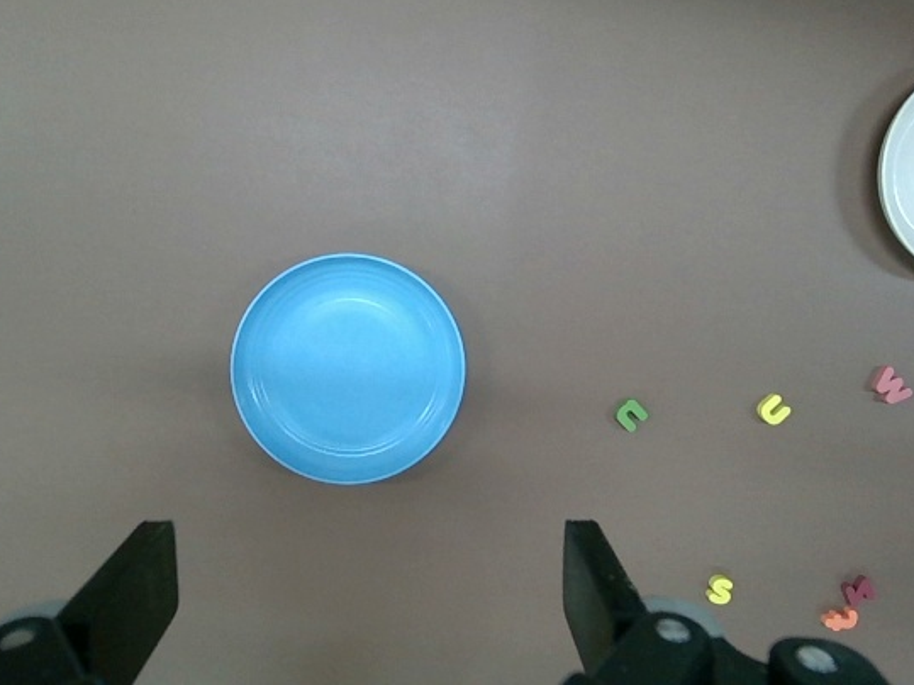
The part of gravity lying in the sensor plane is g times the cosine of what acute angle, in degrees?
79
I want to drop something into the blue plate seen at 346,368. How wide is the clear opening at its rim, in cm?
18.7
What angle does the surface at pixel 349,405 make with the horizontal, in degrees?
2
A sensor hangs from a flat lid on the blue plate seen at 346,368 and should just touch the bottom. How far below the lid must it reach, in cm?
1.5
